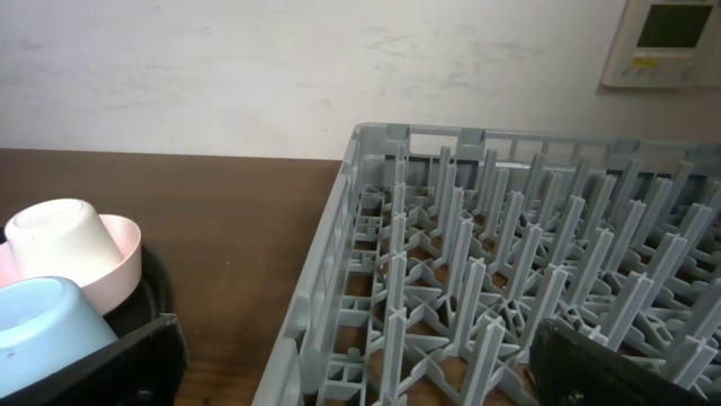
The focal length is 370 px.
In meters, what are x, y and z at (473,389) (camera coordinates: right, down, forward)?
(0.069, 0.112, 0.216)

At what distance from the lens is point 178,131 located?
61.7cm

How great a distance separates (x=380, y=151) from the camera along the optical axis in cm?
48.8

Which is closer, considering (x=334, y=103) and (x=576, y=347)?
(x=576, y=347)

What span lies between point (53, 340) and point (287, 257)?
0.22m

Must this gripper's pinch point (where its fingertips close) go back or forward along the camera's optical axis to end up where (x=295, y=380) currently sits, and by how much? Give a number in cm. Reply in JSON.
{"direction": "forward", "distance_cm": 8.6}

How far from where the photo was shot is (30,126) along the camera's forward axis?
0.62 m

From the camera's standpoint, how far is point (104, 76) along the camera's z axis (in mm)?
577

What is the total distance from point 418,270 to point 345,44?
36.5 centimetres

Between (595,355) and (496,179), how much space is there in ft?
1.41

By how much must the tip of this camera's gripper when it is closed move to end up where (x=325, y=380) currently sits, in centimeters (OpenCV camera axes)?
(-2.1, 8.6, 15.1)

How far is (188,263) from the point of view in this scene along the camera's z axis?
15.05 inches

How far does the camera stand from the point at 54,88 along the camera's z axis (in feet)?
1.93

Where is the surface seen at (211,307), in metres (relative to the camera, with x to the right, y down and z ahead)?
(-0.132, 0.095, 0.328)

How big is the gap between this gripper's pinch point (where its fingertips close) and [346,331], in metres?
0.21

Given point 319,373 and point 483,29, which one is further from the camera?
point 483,29

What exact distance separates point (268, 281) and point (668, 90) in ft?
2.07

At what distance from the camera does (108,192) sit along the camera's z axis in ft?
1.68

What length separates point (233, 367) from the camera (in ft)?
0.90

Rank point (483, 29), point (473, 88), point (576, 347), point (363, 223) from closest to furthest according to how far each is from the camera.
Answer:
point (576, 347) < point (363, 223) < point (483, 29) < point (473, 88)

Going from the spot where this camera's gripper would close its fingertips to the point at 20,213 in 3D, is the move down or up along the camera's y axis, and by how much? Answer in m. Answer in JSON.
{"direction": "up", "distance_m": 0.025}

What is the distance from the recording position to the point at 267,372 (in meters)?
0.16

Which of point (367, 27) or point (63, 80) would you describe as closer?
point (367, 27)

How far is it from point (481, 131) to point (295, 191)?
0.874ft

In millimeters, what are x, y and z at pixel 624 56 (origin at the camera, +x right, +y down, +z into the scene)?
(375, -203, 507)

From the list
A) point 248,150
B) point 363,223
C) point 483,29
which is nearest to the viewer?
point 363,223

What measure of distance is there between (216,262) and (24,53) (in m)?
0.50
